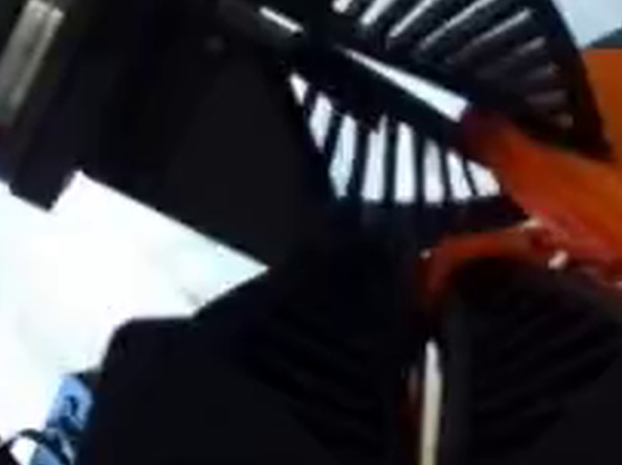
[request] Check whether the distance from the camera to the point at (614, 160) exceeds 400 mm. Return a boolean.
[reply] false
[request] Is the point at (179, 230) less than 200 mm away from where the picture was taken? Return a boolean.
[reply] false
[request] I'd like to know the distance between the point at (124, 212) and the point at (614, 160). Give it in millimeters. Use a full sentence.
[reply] The estimated distance from the point at (614, 160) to the point at (124, 212) is 264 mm.
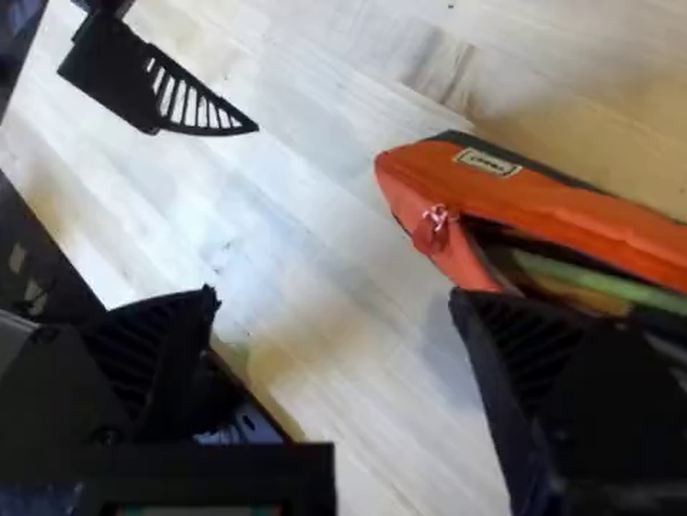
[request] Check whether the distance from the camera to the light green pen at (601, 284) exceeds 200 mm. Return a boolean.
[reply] true
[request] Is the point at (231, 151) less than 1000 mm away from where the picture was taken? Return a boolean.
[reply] true
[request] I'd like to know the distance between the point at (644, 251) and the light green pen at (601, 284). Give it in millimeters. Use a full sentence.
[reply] The estimated distance from the light green pen at (601, 284) to the point at (644, 251) is 41 mm.
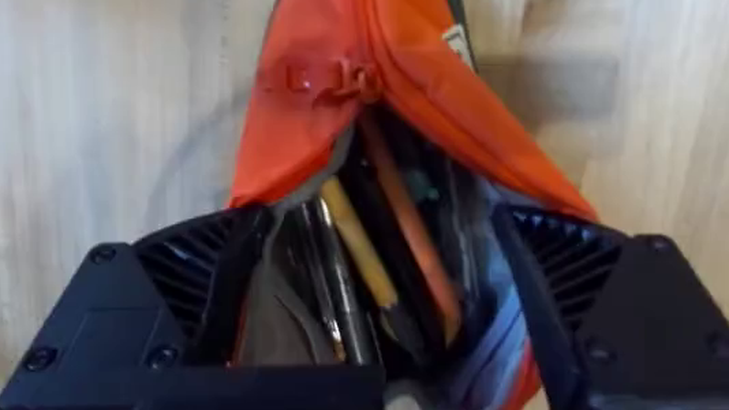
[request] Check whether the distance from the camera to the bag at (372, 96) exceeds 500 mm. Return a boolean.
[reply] false
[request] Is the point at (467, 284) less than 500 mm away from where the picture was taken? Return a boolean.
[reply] true
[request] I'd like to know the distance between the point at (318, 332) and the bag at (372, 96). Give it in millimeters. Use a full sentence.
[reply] The estimated distance from the bag at (372, 96) to the point at (318, 332) is 111 mm.
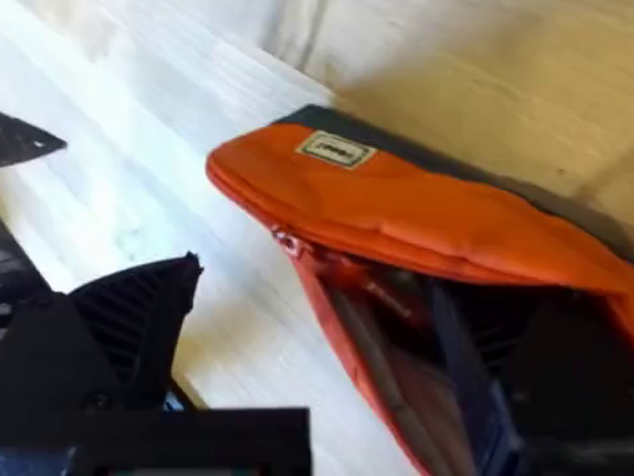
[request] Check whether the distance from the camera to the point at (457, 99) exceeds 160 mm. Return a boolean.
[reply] true
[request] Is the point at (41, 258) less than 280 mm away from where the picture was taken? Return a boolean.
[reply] false
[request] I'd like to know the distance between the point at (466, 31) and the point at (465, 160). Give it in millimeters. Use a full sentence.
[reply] The estimated distance from the point at (465, 160) to the point at (466, 31) is 65 mm.
